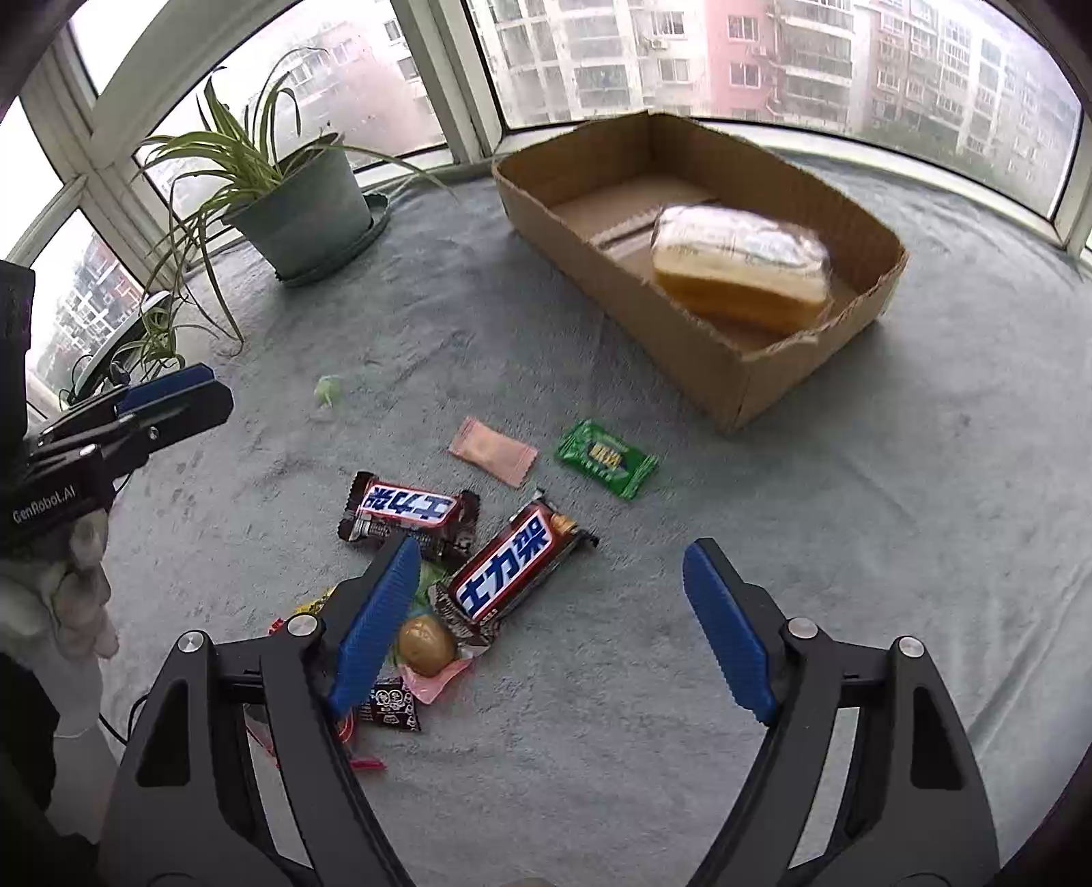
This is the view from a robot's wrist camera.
- length estimate for the green candy @ (589, 447): 5 cm
- range the potted plant @ (301, 207) to the grey cloth @ (851, 540): 47 cm
